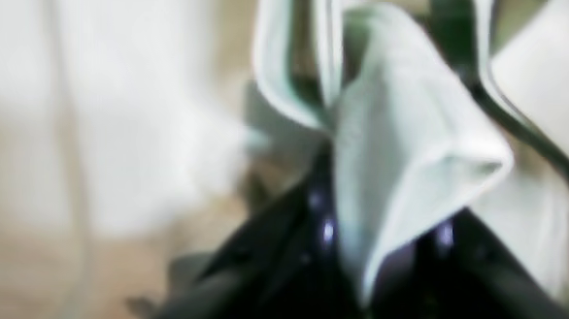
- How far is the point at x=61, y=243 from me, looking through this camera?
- 15.8 centimeters
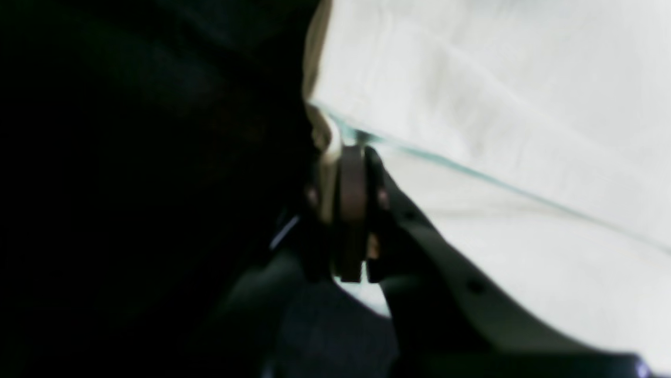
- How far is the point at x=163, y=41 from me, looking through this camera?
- 10.7 centimeters
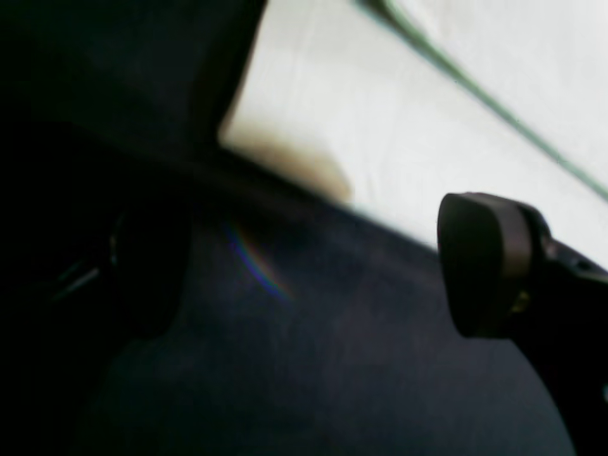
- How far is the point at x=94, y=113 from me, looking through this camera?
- 11.0 centimeters
